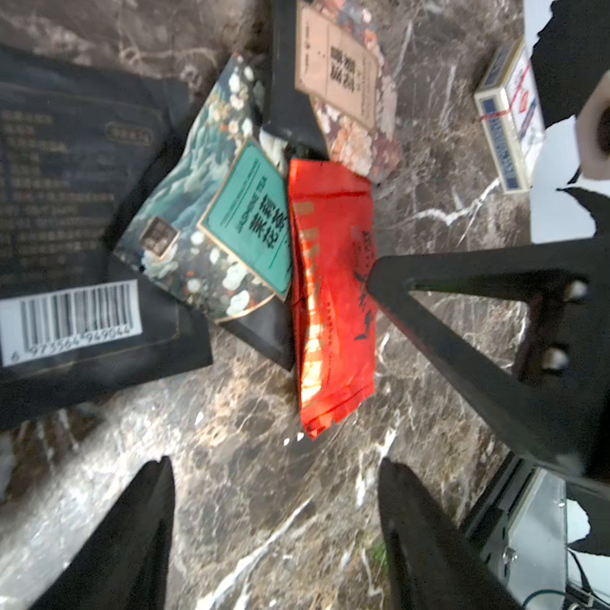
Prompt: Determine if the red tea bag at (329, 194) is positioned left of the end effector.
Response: Nope.

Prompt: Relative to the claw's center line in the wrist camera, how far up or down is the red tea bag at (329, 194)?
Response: Up 4.4 cm.

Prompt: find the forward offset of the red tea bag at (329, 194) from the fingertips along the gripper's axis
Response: 8.8 cm.

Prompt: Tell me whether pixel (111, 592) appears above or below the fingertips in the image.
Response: Below.

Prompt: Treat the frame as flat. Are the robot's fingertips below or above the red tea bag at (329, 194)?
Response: Below.

